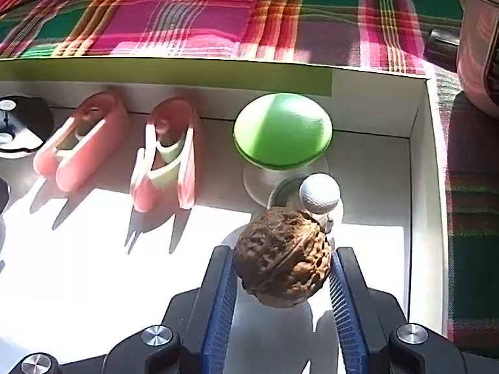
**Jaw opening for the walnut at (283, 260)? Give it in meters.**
Maybe 0.03 m.

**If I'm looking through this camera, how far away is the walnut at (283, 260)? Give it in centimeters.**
The camera is 11 cm from the walnut at (283, 260).

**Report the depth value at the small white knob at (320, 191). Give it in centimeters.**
Approximately 12 cm.

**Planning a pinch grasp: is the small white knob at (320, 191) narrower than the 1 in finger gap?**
Yes

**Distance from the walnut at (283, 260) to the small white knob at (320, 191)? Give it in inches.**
1 in or so.

